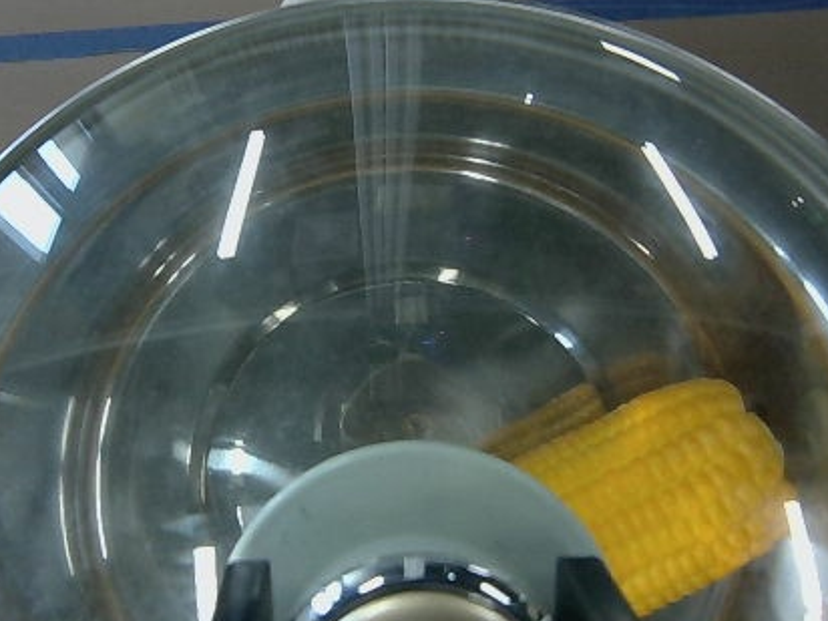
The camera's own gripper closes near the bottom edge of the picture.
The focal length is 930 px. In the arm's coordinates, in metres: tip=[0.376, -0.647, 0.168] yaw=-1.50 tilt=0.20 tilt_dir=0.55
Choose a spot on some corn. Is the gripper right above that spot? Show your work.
Corn: pixel (674, 479)
Going straight down, the gripper lands at: (412, 610)
Error right in the picture ≈ 0.061 m
Error up in the picture ≈ 0.012 m
Picture right, in the arm's axes = (cos(yaw), sin(yaw)) = (cos(-1.50), sin(-1.50)) = (0.071, -0.997)
Picture up, in the arm's axes = (-sin(yaw), cos(yaw)) = (0.997, 0.071)
Move = error right × picture right + error up × picture up = 0.061 × (0.071, -0.997) + 0.012 × (0.997, 0.071) = (0.016, -0.060) m
Goal = tip + move = (0.376, -0.647) + (0.016, -0.060) = (0.392, -0.707) m
Length of the move = √(0.016² + (-0.060)²) = 0.062 m
Lined up (within 0.02 m)? 0.062 ≥ 0.02, so no
